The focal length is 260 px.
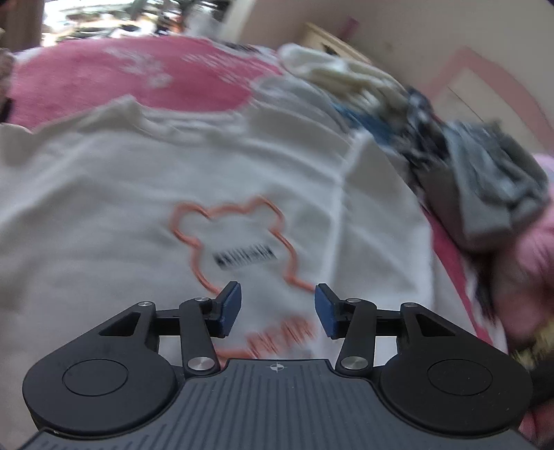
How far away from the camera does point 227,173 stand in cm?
25.1

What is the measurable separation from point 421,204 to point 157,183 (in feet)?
1.42

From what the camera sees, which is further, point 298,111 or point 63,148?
point 298,111

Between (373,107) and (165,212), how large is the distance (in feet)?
1.42

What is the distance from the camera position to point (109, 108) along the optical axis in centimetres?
22.2

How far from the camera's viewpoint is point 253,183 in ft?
0.84

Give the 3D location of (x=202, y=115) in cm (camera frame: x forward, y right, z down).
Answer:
(29.5, -9.7, -14.4)

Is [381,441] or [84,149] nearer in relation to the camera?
[381,441]

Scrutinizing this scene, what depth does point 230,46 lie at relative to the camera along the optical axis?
0.50 metres

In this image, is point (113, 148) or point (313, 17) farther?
point (313, 17)

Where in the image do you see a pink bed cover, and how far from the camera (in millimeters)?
[104,76], 263 millimeters

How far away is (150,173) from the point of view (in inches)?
8.32

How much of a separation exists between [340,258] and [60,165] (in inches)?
11.10

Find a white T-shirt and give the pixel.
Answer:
(173, 180)

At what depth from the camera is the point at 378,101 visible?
1.465 feet

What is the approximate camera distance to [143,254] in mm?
168

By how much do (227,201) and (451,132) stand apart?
1.507ft

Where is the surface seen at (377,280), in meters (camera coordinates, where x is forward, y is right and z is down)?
(0.248, 0.100, 0.052)

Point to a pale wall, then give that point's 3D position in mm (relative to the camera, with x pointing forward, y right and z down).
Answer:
(416, 35), at (1056, 811, -1155)

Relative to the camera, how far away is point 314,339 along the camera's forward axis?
0.606ft
